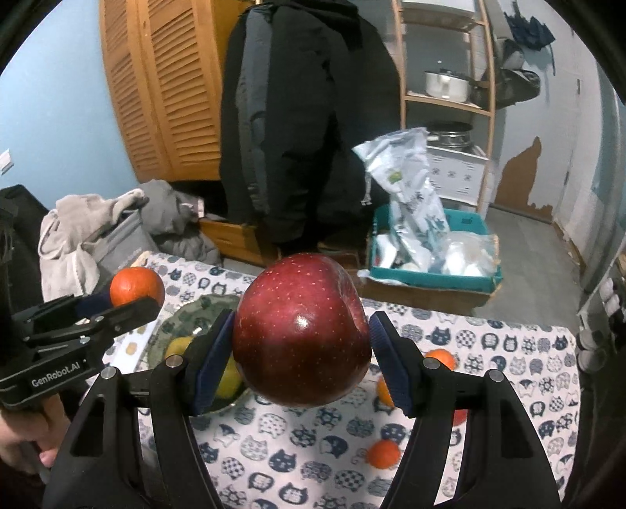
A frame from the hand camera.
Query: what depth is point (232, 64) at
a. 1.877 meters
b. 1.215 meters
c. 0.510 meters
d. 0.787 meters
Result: c. 0.510 meters
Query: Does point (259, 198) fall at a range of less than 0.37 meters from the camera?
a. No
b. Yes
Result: a. No
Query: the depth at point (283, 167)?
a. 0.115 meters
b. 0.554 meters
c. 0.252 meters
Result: b. 0.554 meters
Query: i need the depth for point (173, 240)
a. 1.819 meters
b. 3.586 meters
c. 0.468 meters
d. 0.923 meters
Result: d. 0.923 meters
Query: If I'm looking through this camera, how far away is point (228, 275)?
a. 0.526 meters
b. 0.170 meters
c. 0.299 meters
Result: a. 0.526 meters
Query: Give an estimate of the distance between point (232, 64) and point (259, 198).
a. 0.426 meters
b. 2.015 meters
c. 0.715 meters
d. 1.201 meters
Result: a. 0.426 meters
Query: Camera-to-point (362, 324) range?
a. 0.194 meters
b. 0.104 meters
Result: b. 0.104 meters
